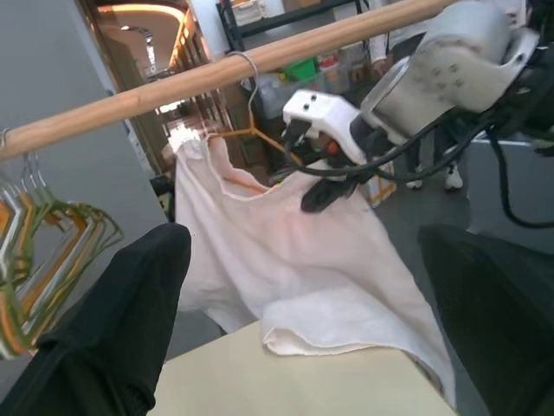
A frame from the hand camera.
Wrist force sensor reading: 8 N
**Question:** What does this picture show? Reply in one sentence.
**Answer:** A robot arm with a dark gripper is at a pale garment on an orange hanger hooked on a wooden rail, with more empty hangers to the left and a pale tabletop below.

**Question:** Along the viewing direction, how far away is the point at pixel (286, 259)?
**Answer:** 47.3 centimeters.

**Question:** Determine whether the point at (509, 115) is positioned at a distance of less than 10 centimeters from the camera.
**Answer:** No.

**Question:** What depth would a depth sensor at the camera report for the point at (448, 42)?
**Answer:** 23.5 centimeters.

**Question:** Which is farther away in this picture, the point at (79, 304) or the point at (199, 164)?
**Answer:** The point at (199, 164).

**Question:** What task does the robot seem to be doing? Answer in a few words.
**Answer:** Hanging a garment on a rail

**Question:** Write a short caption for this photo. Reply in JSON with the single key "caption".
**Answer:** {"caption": "A robot arm handles a pale garment on a hanger beneath a wooden rail"}

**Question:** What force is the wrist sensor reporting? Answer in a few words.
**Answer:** 8 N

